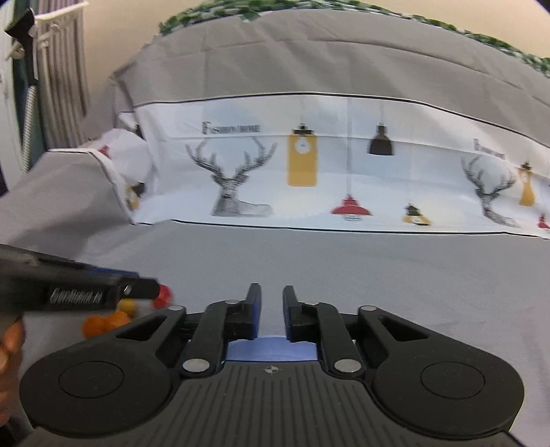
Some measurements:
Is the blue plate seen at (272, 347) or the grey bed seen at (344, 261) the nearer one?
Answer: blue plate
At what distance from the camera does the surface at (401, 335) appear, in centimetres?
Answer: 7.4
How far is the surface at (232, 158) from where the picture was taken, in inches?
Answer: 21.0
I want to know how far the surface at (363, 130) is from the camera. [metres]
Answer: 0.474
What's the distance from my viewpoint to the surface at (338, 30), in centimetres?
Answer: 40.9
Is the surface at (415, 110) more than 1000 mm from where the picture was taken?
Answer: No
